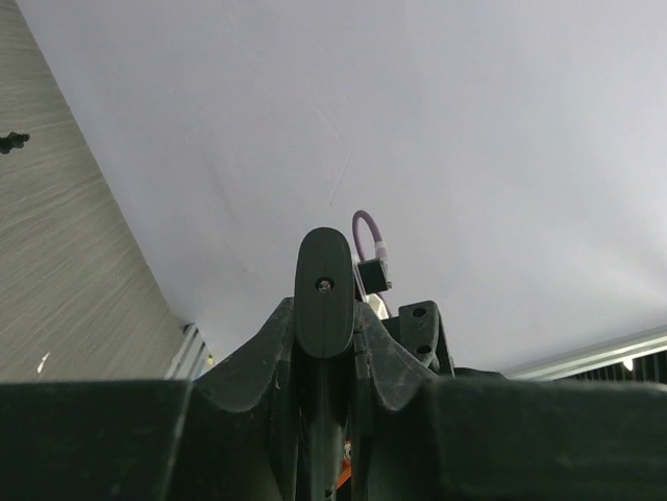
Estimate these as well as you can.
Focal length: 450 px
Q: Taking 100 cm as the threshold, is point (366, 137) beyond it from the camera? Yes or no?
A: no
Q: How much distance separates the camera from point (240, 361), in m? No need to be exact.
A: The depth is 0.09 m.
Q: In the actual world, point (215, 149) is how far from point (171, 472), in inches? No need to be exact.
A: Approximately 28 in.
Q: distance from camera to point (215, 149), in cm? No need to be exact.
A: Its depth is about 70 cm.
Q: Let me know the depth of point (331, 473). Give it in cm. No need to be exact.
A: Roughly 12 cm from the viewpoint.
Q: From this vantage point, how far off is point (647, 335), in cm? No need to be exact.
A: It's 83 cm away.
